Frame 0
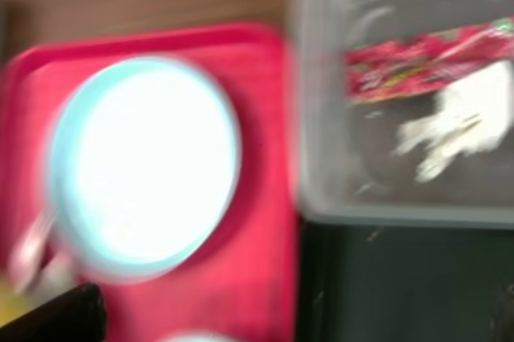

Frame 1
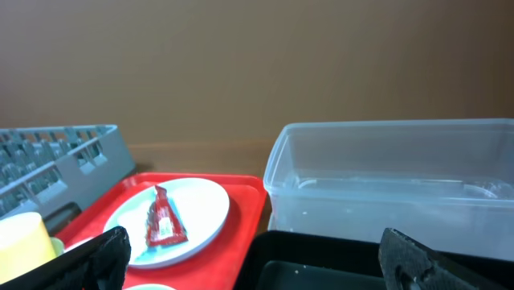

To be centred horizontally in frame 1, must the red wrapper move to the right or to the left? right
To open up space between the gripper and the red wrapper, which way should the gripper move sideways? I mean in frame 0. left
